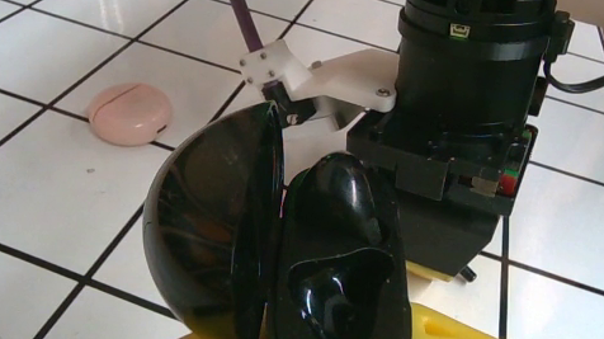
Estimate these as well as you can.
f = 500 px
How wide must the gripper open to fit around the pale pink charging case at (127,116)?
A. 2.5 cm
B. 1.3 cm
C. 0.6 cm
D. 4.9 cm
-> D
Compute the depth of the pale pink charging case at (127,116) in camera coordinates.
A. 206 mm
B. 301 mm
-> B
